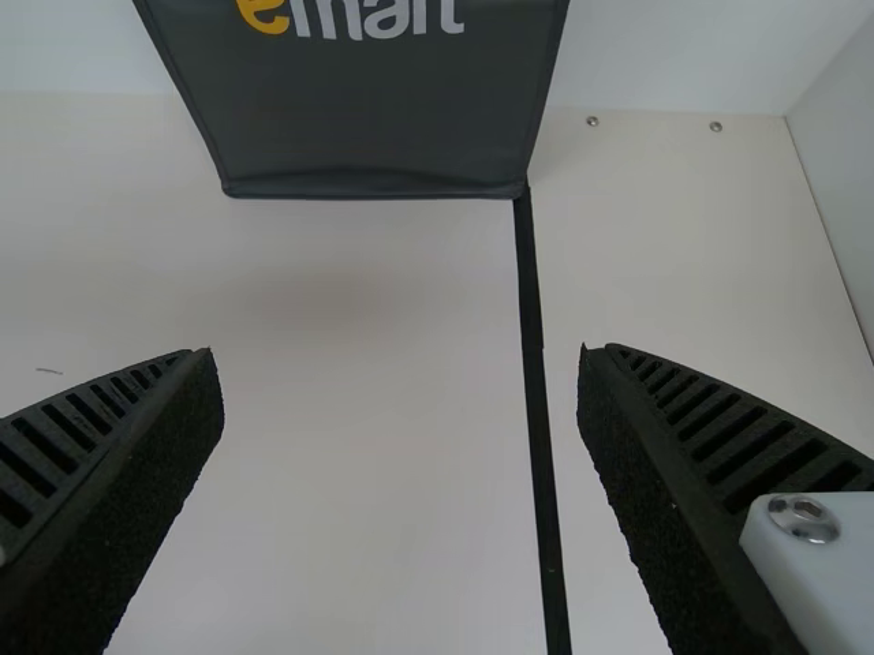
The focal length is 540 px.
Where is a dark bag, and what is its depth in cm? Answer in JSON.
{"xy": [369, 123], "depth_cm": 44.0}
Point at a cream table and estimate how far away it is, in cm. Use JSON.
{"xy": [343, 410], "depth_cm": 44.1}
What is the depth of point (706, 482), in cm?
7.5
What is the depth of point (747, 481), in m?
0.073
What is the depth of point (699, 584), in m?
0.066
